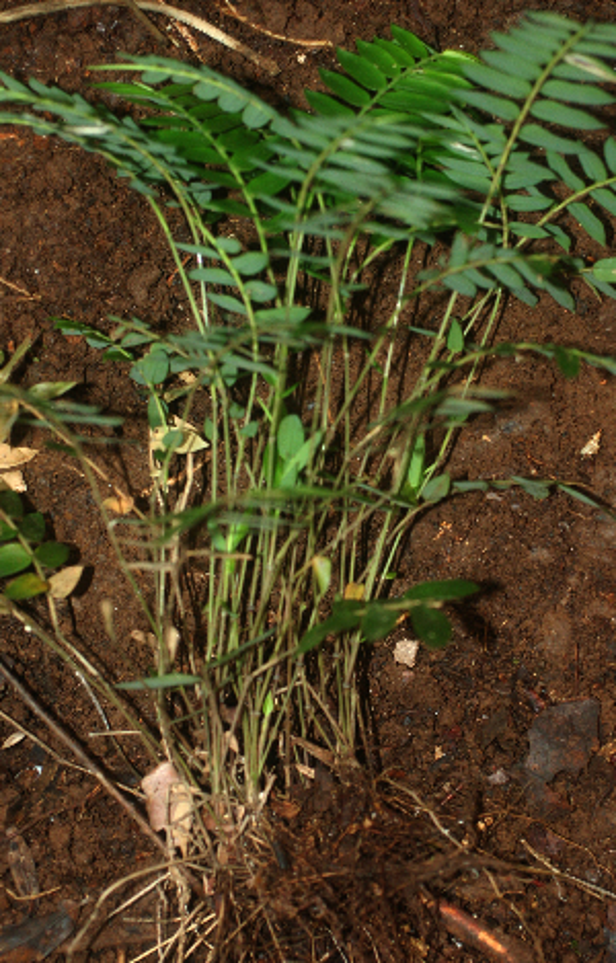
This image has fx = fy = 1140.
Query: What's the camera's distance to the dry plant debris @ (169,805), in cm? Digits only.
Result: 50.8
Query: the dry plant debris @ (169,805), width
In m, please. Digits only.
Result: 0.020
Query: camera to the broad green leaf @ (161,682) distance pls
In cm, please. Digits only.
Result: 45.2
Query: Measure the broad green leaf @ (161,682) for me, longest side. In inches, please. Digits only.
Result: 1.3
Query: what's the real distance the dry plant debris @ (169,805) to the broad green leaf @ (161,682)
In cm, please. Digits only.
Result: 8.6
